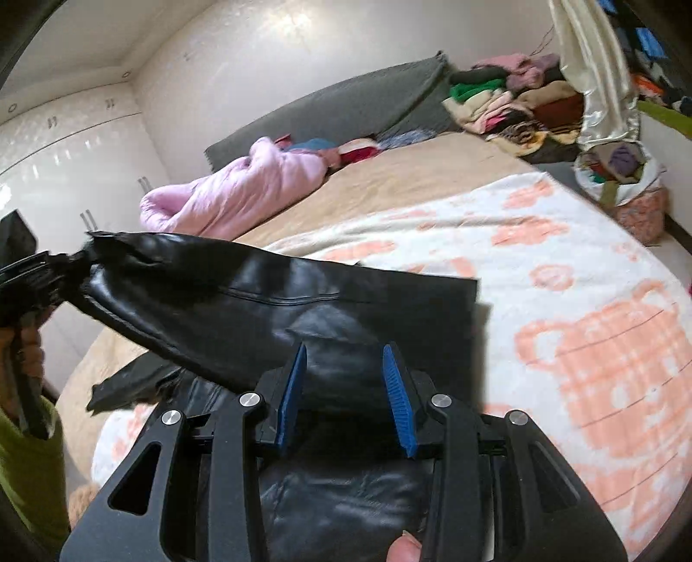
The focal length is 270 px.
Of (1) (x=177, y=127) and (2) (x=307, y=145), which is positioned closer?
(2) (x=307, y=145)

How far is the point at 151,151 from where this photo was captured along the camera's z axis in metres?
2.122

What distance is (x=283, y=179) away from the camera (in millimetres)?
1093

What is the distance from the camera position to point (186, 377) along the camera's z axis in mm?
365

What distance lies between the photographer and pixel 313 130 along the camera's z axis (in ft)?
5.923

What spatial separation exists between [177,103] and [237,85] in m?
0.778

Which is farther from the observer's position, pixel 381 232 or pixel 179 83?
pixel 179 83

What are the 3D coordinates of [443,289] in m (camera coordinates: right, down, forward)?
(0.115, 0.006, 0.291)

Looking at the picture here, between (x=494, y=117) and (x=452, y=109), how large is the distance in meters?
0.438

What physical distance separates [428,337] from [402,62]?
2.212 metres

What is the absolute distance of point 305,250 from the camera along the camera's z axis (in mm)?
611

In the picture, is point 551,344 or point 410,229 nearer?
point 551,344

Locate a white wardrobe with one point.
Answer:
(65, 164)

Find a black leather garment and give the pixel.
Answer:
[277, 311]

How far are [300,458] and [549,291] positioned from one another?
0.345 m

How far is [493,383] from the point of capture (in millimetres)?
213

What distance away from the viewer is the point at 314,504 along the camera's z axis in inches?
6.83

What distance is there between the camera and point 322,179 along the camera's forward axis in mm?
1329

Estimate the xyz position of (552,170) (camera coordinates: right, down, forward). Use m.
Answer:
(1.142, -0.623, 1.016)
